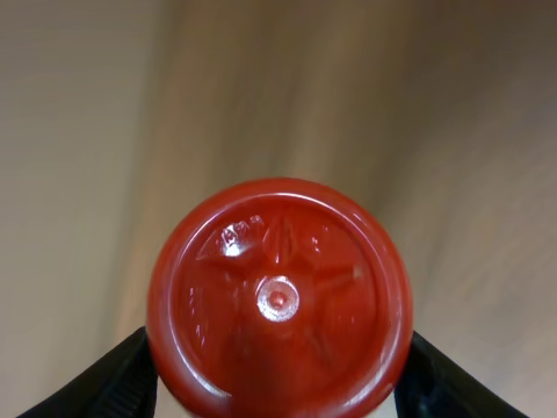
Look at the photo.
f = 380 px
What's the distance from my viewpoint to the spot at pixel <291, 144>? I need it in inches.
Looks like 10.6 inches.
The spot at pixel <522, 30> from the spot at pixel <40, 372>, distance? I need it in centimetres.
Estimated: 40.2 centimetres.
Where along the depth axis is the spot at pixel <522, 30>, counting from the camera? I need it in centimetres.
The camera is 21.7 centimetres from the spot at pixel <522, 30>.
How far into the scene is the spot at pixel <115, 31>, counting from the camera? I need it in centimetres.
It's about 28.9 centimetres away.
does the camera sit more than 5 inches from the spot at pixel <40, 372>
Yes
